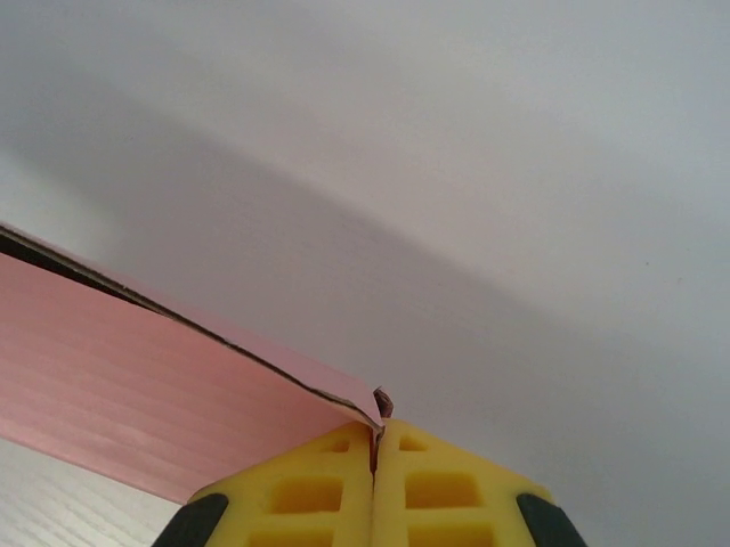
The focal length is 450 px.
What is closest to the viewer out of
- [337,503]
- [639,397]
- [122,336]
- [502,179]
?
[337,503]

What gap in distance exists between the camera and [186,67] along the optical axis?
25.4 centimetres

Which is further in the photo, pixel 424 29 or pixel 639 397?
pixel 424 29

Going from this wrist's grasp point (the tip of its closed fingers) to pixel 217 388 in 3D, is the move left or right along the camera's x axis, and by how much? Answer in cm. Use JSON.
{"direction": "left", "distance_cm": 3.9}

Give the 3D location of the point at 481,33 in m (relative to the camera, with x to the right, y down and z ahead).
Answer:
(0.072, -0.151, 0.279)

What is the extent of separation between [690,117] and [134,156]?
0.325m

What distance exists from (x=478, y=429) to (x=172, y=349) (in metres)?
0.145

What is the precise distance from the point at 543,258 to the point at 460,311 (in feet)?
0.181

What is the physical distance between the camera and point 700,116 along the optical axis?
0.271 m

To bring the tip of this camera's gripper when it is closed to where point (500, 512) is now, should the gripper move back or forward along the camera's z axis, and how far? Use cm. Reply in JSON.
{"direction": "back", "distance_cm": 3.4}

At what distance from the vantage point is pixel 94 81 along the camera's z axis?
0.810 feet

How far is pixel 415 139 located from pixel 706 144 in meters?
0.177

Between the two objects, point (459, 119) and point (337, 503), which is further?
point (459, 119)

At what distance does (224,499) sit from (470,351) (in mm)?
168

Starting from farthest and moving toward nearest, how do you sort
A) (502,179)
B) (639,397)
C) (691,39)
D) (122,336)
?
(691,39) > (502,179) > (639,397) > (122,336)

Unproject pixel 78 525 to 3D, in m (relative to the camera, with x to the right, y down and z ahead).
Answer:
(-0.118, 0.104, 0.181)

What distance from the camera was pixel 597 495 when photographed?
0.651ft

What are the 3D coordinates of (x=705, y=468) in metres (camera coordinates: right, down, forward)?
(0.158, 0.091, 0.205)

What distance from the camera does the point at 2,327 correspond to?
0.117 metres

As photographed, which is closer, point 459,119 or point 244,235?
point 244,235

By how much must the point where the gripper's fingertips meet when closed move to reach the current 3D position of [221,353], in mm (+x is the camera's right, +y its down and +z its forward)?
(-37, -15, 18)

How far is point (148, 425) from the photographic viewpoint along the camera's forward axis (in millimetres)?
117

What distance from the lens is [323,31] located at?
270 mm

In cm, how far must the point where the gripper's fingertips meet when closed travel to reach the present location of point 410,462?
2.2

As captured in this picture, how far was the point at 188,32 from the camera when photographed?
0.262 meters

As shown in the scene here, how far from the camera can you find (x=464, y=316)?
22.0 centimetres

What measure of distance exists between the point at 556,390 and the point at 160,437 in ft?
0.571
